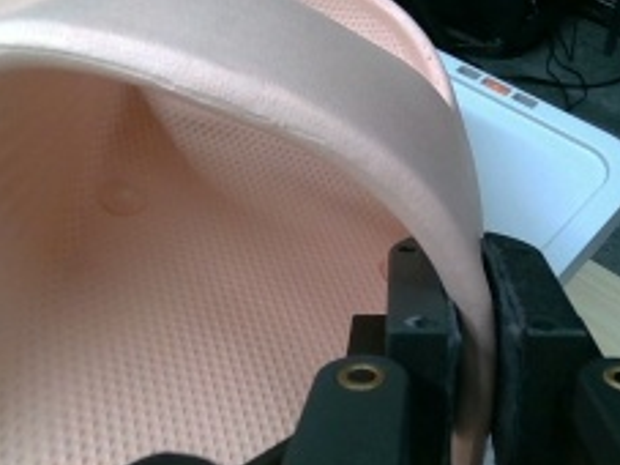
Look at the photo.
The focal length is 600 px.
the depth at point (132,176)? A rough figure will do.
17 cm.
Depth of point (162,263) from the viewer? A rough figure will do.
17 cm.
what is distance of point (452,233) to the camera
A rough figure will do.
8 cm.
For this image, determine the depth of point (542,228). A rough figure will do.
18 cm.
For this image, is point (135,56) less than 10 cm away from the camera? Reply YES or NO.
YES.
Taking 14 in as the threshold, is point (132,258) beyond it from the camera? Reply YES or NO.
NO.
